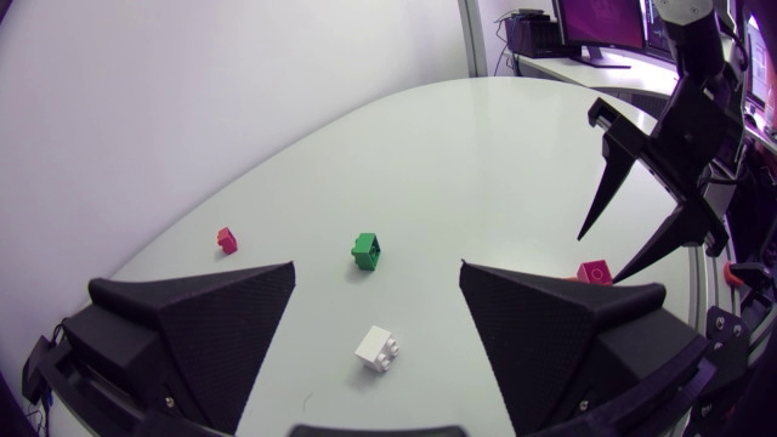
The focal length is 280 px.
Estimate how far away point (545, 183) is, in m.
0.357
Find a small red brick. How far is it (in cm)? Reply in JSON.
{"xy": [227, 238], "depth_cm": 38.8}
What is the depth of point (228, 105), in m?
0.579
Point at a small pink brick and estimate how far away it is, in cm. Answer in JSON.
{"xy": [594, 270], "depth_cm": 20.6}
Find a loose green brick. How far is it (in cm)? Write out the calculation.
Pixel: (367, 250)
Opposite edges: (366, 233), (366, 270)
Apparent size = 270 - 233 = 37 px
Physical size ~ 4.2 cm
Distance from the camera = focal length * physical size / apparent size = 280 * 4.2 / 37 = 31.8 cm
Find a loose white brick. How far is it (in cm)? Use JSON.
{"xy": [378, 350], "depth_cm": 20.3}
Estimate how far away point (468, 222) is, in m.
0.339
